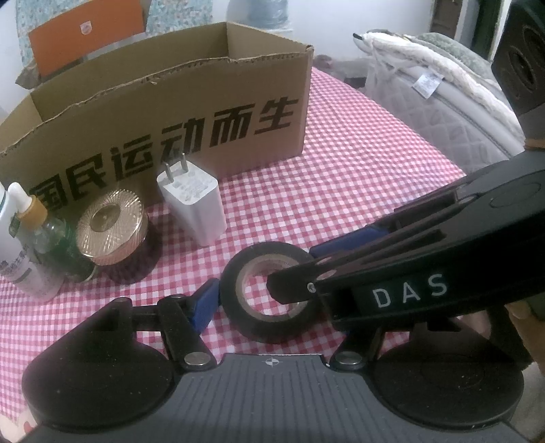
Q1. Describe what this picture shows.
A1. Black gripper parts and a black ring-shaped object are seen over a checked tablecloth, with a cardboard box, a small jar, bottles and a plug adapter nearby.

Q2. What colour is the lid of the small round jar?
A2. Gold

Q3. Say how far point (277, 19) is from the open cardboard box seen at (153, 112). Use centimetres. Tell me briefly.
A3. Roughly 155.1 cm.

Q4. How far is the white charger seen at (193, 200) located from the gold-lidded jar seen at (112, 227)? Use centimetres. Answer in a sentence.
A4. My estimate is 5.7 cm.

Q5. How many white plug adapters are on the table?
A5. One

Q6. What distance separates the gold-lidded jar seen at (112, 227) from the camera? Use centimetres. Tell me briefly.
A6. Depth: 13.9 cm.

